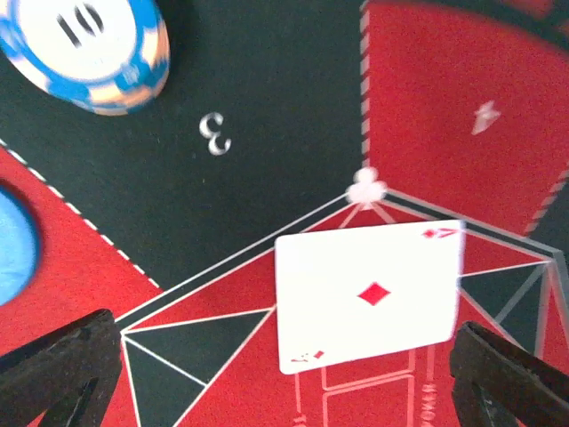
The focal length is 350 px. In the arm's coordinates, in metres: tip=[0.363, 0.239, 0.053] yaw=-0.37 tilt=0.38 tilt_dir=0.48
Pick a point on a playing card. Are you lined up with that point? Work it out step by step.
Playing card: pixel (366, 291)
Where the gripper would land: (260, 271)
Gap right in the image ≈ 0.047 m
Gap up in the image ≈ -0.014 m
Image right, in the arm's axes = (cos(yaw), sin(yaw)) = (cos(-0.37), sin(-0.37)) = (0.932, -0.362)
Image up, in the arm's axes = (-sin(yaw), cos(yaw)) = (0.362, 0.932)
Move = gap right × image right + gap up × image up = 0.047 × (0.932, -0.362) + (-0.014) × (0.362, 0.932) = (0.039, -0.030) m
New position = tip + move = (0.363, 0.239) + (0.039, -0.030) = (0.402, 0.209) m
Length of the move = √(0.039² + (-0.030)²) = 0.049 m
Lined up (within 0.02 m)? 0.049 ≥ 0.02, so no
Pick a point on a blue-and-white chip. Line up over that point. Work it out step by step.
Blue-and-white chip: pixel (19, 230)
Where the gripper would land: (260, 271)
Gap right in the image ≈ -0.080 m
Gap up in the image ≈ 0.024 m
Image right, in the arm's axes = (cos(yaw), sin(yaw)) = (cos(-0.37), sin(-0.37)) = (0.932, -0.362)
Image up, in the arm's axes = (-sin(yaw), cos(yaw)) = (0.362, 0.932)
Move = gap right × image right + gap up × image up = -0.080 × (0.932, -0.362) + 0.024 × (0.362, 0.932) = (-0.066, 0.051) m
New position = tip + move = (0.363, 0.239) + (-0.066, 0.051) = (0.297, 0.290) m
Length of the move = √((-0.066)² + 0.051²) = 0.083 m
Lined up before moving (within 0.02 m)? 0.083 ≥ 0.02, so no
